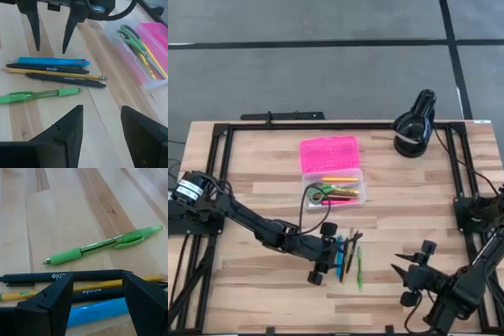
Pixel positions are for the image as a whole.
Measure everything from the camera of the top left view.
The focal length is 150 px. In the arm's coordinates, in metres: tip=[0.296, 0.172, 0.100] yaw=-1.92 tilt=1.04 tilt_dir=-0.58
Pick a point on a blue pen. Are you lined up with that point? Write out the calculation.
Blue pen: at (53, 61)
Spot straight below the gripper: (62, 150)
Offset right in the picture ≈ -0.034 m
Offset up in the picture ≈ 0.150 m
Picture right, in the arm's axes = (cos(yaw), sin(yaw)) = (cos(-1.92), sin(-1.92)) = (-0.342, -0.940)
Picture up, in the arm's axes = (-sin(yaw), cos(yaw)) = (0.940, -0.342)
Move = offset right · picture right + offset up · picture up = -0.034 · (-0.342, -0.940) + 0.150 · (0.940, -0.342) = (0.153, -0.019) m
Goal = tip + move = (0.296, 0.172) + (0.153, -0.019) = (0.449, 0.153) m
Length of the move = √(0.153² + (-0.019)²) = 0.154 m
Lined up (within 0.02 m)? 0.154 ≥ 0.02, so no
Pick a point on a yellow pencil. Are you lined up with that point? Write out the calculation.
Yellow pencil: at (55, 73)
Spot straight below the gripper: (62, 150)
Offset right in the picture ≈ -0.027 m
Offset up in the picture ≈ 0.126 m
Picture right, in the arm's axes = (cos(yaw), sin(yaw)) = (cos(-1.92), sin(-1.92)) = (-0.342, -0.940)
Picture up, in the arm's axes = (-sin(yaw), cos(yaw)) = (0.940, -0.342)
Move = offset right · picture right + offset up · picture up = -0.027 · (-0.342, -0.940) + 0.126 · (0.940, -0.342) = (0.128, -0.018) m
Goal = tip + move = (0.296, 0.172) + (0.128, -0.018) = (0.424, 0.154) m
Length of the move = √(0.128² + (-0.018)²) = 0.129 m
Lined up (within 0.02 m)? 0.129 ≥ 0.02, so no
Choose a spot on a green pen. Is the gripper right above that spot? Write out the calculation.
Green pen: at (32, 96)
Spot straight below the gripper: (62, 150)
Offset right in the picture ≈ -0.054 m
Offset up in the picture ≈ 0.071 m
Picture right, in the arm's axes = (cos(yaw), sin(yaw)) = (cos(-1.92), sin(-1.92)) = (-0.342, -0.940)
Picture up, in the arm's axes = (-sin(yaw), cos(yaw)) = (0.940, -0.342)
Move = offset right · picture right + offset up · picture up = -0.054 · (-0.342, -0.940) + 0.071 · (0.940, -0.342) = (0.085, 0.026) m
Goal = tip + move = (0.296, 0.172) + (0.085, 0.026) = (0.381, 0.198) m
Length of the move = √(0.085² + 0.026²) = 0.089 m
Lined up (within 0.02 m)? 0.089 ≥ 0.02, so no
